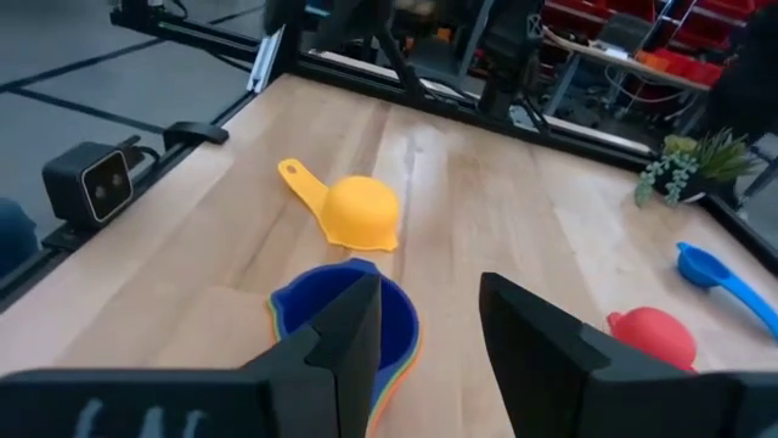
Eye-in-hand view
To set a sponge in the same half of the image as the red cup seen at 647,327, should the robot put it in the left or right half?
Right.
If the arm must approach the yellow handle seen at 306,186 from the side without crossing over the red cup seen at 647,327 in the image, should it come from the right or left?
Left.
